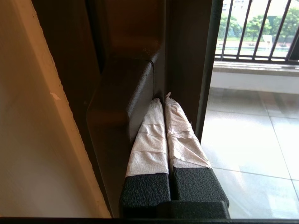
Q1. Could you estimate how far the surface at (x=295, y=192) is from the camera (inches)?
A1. 47.5in

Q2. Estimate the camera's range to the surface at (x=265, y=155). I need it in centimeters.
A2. 143.5cm

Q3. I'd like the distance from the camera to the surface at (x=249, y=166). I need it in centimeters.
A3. 136.3cm

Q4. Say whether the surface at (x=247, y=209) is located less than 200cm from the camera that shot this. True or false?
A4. true

